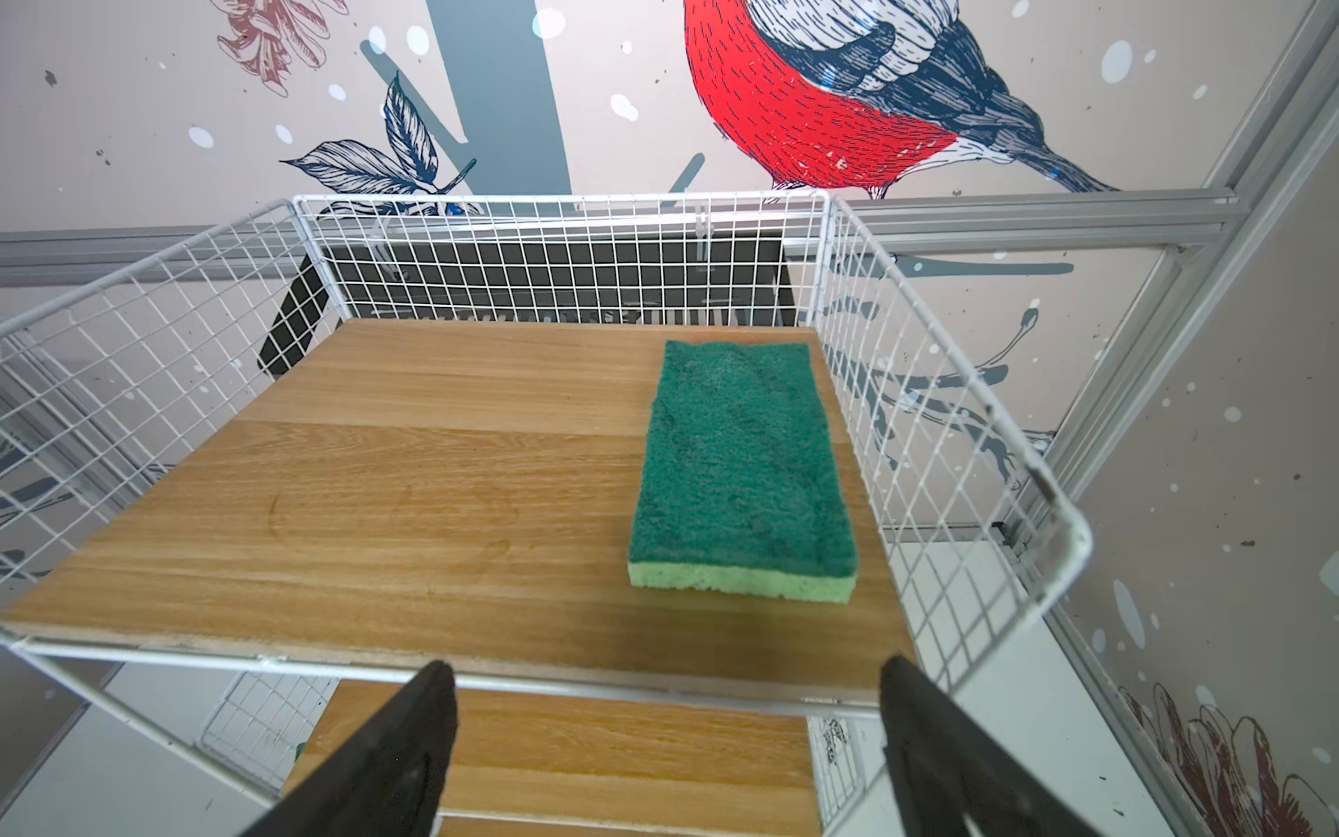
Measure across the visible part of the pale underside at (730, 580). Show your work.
Actual size ≈ 6.9 cm
Edge pixels: (629, 574), (853, 589)
Size in pixels = √((853 - 629)² + (589 - 574)²) = 225 px
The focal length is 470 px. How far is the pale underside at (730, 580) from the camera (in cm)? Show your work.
Distance = focal length · actual size / size in pixels = 470 · 6.9 / 225 = 14.4 cm
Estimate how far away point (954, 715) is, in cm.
7.6
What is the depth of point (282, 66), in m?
0.376
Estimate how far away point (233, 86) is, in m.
0.382
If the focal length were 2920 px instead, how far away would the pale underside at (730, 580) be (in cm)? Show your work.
Distance = focal length · actual size / size in pixels = 2920 · 6.9 / 225 = 89.5 cm
